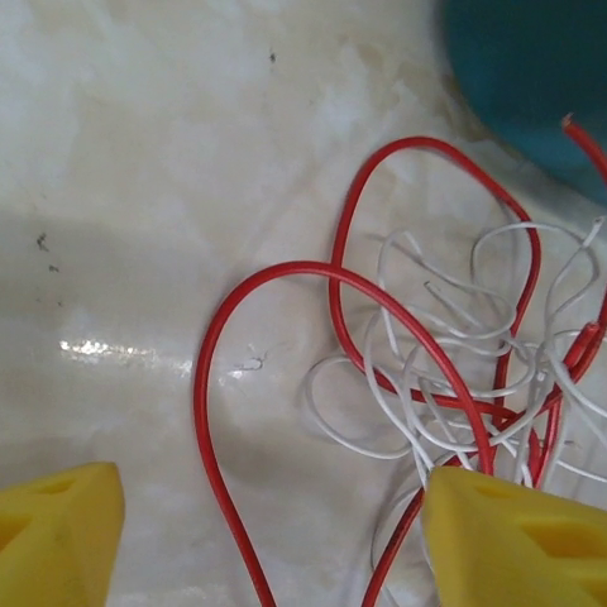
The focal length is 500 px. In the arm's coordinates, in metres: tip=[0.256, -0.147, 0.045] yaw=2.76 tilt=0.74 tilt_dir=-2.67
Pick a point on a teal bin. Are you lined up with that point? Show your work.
Teal bin: pixel (535, 62)
Spot straight below the gripper: (206, 457)
Error right in the image ≈ 0.082 m
Error up in the image ≈ 0.107 m
Image right, in the arm's axes = (cos(yaw), sin(yaw)) = (cos(2.76), sin(2.76)) = (-0.928, 0.372)
Image up, in the arm's axes = (-sin(yaw), cos(yaw)) = (-0.372, -0.928)
Move = error right * image right + error up * image up = 0.082 * (-0.928, 0.372) + 0.107 * (-0.372, -0.928) = (-0.116, -0.069) m
Goal = tip + move = (0.256, -0.147) + (-0.116, -0.069) = (0.140, -0.216) m
Length of the move = sqrt((-0.116)^2 + (-0.069)^2) = 0.135 m
Lined up (within 0.02 m)? 0.135 >= 0.02, so no
